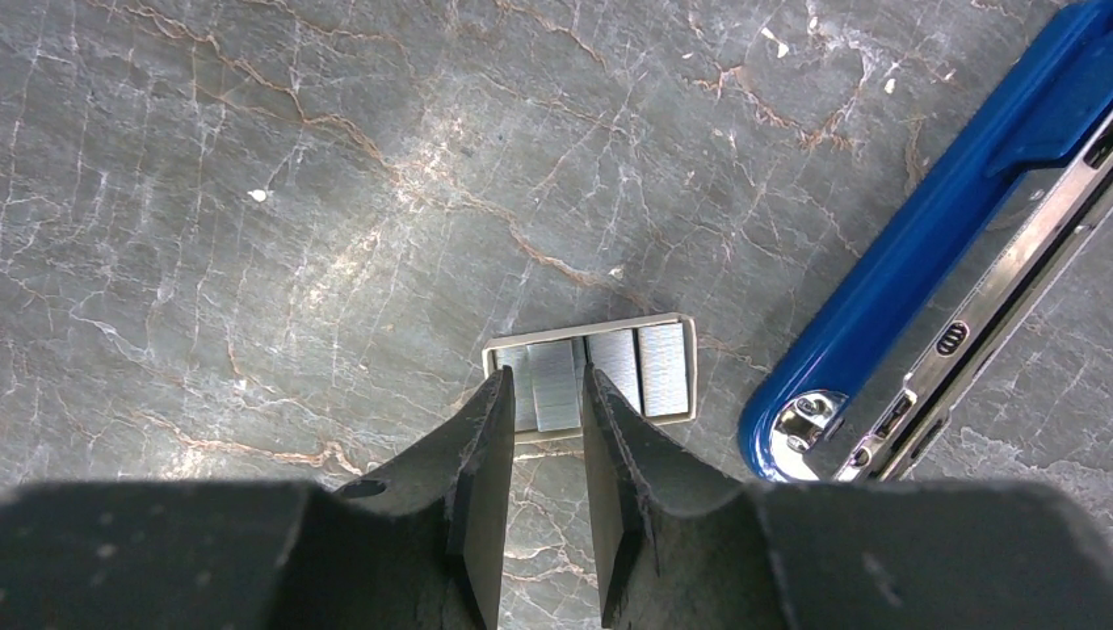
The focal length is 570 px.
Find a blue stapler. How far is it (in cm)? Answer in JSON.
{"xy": [1041, 125], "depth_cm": 14.0}
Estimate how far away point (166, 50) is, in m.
0.156
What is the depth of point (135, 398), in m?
0.176
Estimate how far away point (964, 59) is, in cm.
15.2
